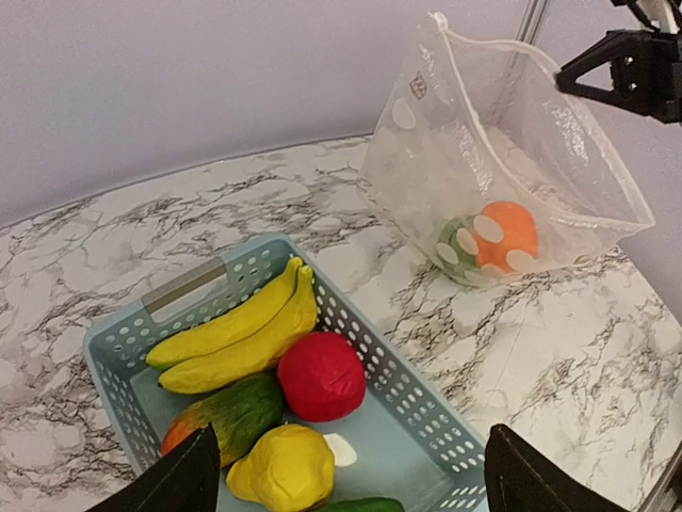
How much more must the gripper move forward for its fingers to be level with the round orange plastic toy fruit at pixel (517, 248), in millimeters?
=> 202 mm ahead.
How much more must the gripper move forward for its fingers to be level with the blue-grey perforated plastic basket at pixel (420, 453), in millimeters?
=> 133 mm ahead.
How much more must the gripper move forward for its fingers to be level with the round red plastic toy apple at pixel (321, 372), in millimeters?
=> 144 mm ahead.
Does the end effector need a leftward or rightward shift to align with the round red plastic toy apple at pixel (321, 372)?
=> Left, no doubt.
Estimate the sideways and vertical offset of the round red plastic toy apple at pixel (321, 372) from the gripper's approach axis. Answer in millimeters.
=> Shift 21 mm left and 99 mm down.
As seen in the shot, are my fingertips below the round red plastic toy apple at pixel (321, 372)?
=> Yes.
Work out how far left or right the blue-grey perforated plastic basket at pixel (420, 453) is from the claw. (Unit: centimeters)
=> Maybe 6.6 cm right.
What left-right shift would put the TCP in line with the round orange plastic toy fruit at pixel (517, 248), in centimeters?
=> 14.3 cm right.
